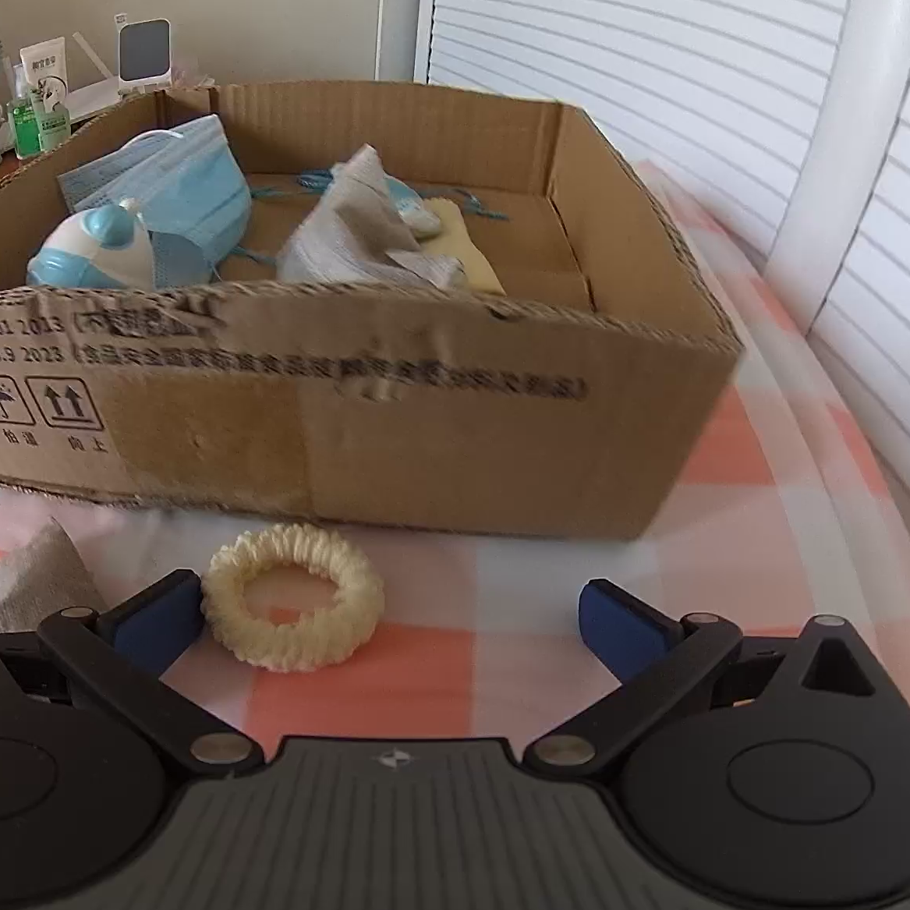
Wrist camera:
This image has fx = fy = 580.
The cream scrunchie is the target; the vertical direction the blue-and-white round toy needs to travel in the image is down.
If the robot picked up the blue-and-white round toy, it would carry it to the box at x=554, y=405 by moving it to the right in the frame.
The vertical direction in the picture that takes the box at x=554, y=405 to the blue-and-white round toy is up.
In this photo, the way the blue-and-white round toy must go, left or right, to reach the cream scrunchie is right.
